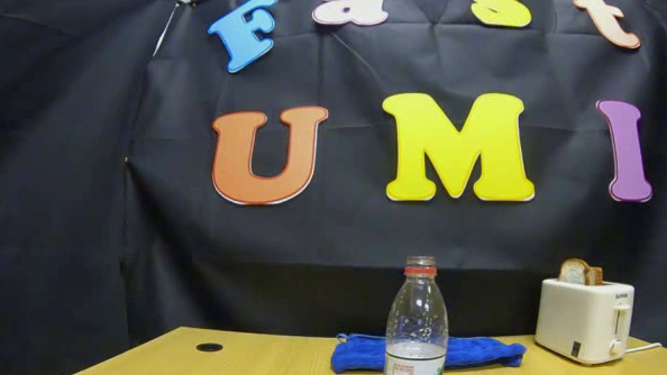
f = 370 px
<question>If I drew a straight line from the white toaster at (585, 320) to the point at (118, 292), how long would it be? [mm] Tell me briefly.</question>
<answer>Around 1010 mm, point to point.</answer>
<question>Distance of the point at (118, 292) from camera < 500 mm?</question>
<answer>No</answer>
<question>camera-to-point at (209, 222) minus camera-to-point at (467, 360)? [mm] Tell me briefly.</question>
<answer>I'd say 332 mm.</answer>
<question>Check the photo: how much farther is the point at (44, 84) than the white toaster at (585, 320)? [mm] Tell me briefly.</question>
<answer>by 225 mm</answer>
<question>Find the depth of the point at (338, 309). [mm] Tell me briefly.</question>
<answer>711 mm, roughly.</answer>
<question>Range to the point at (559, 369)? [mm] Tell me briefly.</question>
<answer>Roughly 424 mm from the viewpoint.</answer>
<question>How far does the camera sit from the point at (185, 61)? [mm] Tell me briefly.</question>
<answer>It's 1009 mm away.</answer>
